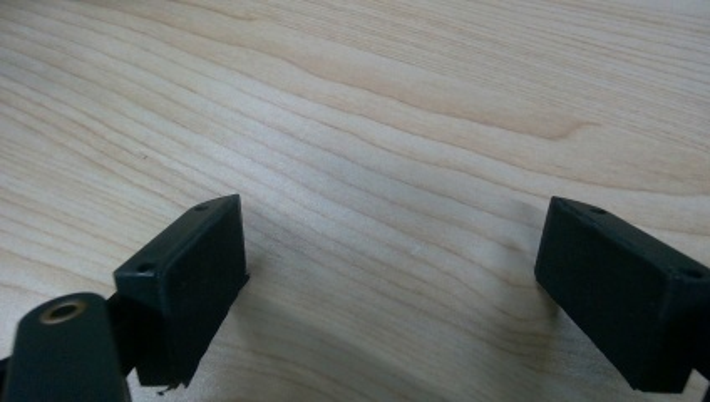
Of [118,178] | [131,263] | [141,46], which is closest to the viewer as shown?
[131,263]

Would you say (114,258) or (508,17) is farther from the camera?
(508,17)

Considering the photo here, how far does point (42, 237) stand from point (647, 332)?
5.83 inches

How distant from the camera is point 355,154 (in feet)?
0.388

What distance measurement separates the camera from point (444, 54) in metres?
0.139

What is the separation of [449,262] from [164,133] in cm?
10.2

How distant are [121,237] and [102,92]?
0.201ft

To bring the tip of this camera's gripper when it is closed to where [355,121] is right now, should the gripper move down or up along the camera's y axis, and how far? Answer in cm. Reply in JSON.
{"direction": "up", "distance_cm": 3.6}

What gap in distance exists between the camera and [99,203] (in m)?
0.111

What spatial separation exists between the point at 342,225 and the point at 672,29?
0.156 meters

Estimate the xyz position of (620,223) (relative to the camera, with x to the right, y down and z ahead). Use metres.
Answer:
(0.054, 0.004, 0.073)

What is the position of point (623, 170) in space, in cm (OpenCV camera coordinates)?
(8.6, -1.0, 11.5)

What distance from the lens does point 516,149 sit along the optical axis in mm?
119

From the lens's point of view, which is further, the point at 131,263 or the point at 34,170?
the point at 34,170

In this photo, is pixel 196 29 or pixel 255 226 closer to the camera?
pixel 255 226

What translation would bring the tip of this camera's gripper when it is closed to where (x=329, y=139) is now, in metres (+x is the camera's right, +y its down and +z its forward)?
(-0.017, -0.029, 0.009)

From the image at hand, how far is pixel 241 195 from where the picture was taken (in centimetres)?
11.2

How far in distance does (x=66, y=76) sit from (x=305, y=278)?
12.2 cm

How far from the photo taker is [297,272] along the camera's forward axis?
0.101m

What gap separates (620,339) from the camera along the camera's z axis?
0.066m

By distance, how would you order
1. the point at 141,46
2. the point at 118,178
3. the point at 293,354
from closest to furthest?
the point at 293,354 → the point at 118,178 → the point at 141,46

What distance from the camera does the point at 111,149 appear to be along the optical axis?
120mm

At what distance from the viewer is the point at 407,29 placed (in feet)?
0.480

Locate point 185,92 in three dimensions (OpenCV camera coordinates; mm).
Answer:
(-61, -40, 131)

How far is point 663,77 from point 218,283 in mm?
166

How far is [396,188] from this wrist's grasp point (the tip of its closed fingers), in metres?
0.013

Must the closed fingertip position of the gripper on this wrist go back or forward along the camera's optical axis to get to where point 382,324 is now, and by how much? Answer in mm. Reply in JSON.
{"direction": "back", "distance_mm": 18}
